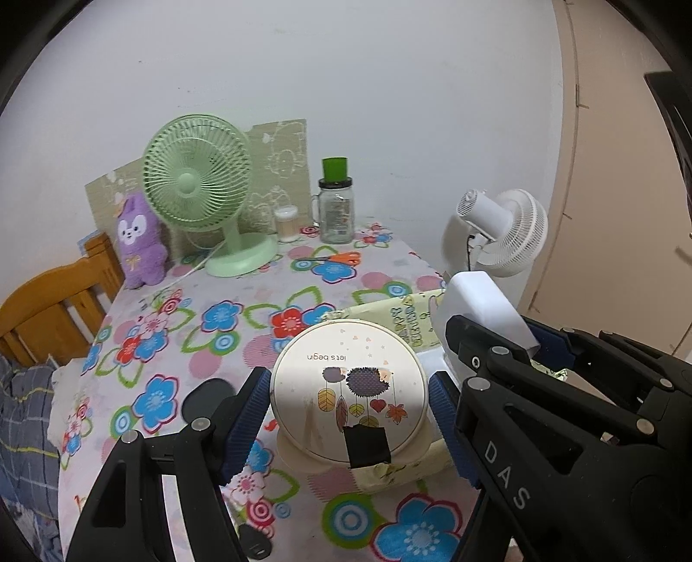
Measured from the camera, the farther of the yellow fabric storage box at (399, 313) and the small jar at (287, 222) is the small jar.
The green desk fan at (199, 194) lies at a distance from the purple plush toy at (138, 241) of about 244 mm.
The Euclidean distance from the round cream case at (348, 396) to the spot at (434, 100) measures 787 mm.
